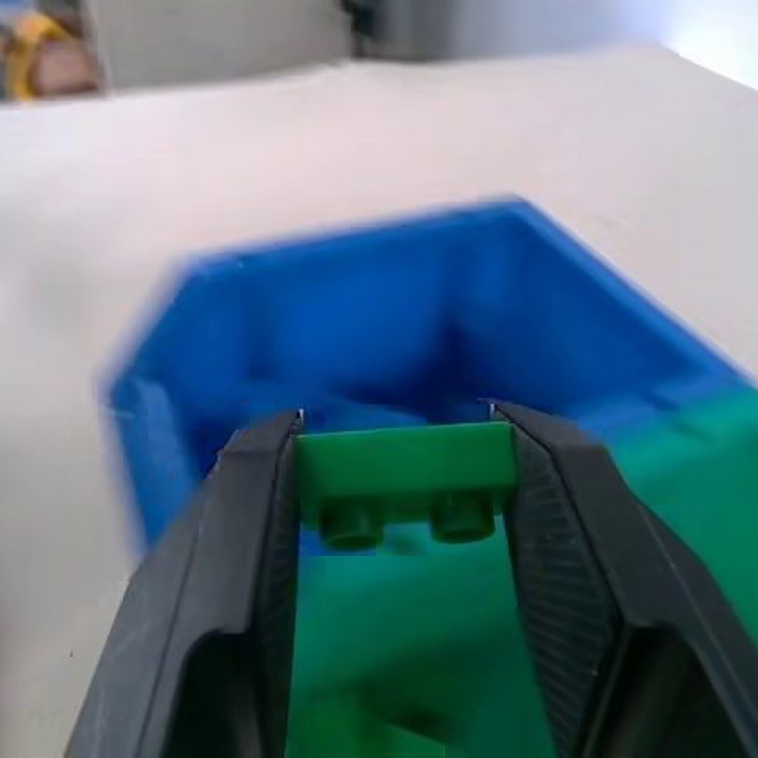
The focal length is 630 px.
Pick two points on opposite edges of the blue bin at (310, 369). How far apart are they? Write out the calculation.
Actual span ~ 17.8 cm
Edge pixels: (114, 414), (641, 295)
Span in the image = sqrt((641 - 114)**2 + (414 - 295)**2) = 540 px
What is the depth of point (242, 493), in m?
0.071
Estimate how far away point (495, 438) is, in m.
0.089
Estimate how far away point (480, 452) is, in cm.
8.8
